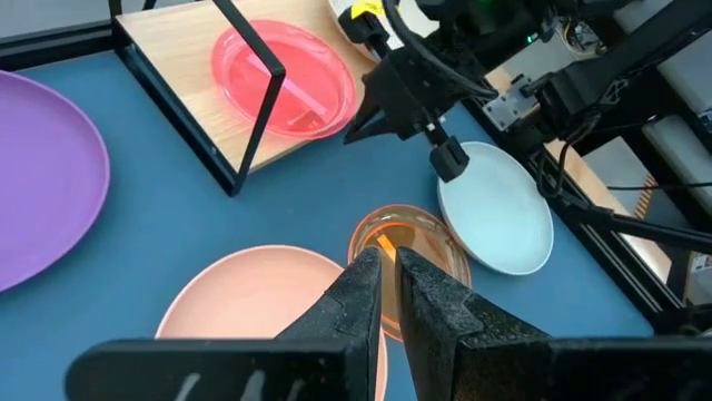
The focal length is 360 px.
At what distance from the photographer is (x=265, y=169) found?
39.1cm

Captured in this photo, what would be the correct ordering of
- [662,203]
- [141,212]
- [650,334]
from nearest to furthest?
1. [141,212]
2. [650,334]
3. [662,203]

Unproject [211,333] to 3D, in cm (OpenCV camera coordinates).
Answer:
(-12.3, 10.8, 29.9)

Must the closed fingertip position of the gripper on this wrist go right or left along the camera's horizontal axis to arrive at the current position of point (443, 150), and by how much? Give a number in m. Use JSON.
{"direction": "right", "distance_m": 0.065}

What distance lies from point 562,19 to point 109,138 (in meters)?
0.41

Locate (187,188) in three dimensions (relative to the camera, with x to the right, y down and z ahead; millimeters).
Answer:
(-166, -14, 347)

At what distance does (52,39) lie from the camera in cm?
33.5

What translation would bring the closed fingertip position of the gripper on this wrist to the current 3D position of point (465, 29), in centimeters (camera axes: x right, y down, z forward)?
(7.1, -15.2, 16.4)

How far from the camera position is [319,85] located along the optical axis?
0.41m

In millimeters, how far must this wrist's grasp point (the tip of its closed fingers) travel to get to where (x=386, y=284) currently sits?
291

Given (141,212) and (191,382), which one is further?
(141,212)

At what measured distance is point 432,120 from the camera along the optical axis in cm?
32.5

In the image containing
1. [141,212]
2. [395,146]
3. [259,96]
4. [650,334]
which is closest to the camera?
[141,212]

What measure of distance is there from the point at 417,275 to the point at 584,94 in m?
0.50

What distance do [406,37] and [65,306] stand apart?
1.062ft

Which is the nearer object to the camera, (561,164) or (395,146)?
(395,146)

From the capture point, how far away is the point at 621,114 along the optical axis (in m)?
0.75

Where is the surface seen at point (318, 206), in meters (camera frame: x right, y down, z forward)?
(-0.045, 0.003, 0.399)

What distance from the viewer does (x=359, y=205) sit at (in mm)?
422

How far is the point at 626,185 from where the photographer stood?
717 millimetres

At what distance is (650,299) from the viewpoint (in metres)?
0.56

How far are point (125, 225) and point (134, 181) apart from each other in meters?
0.04

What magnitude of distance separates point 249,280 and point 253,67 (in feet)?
0.72

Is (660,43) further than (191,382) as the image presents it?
Yes

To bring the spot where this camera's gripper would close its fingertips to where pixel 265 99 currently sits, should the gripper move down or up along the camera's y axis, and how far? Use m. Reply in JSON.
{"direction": "up", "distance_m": 0.088}

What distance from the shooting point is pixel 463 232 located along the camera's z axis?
46.8 cm
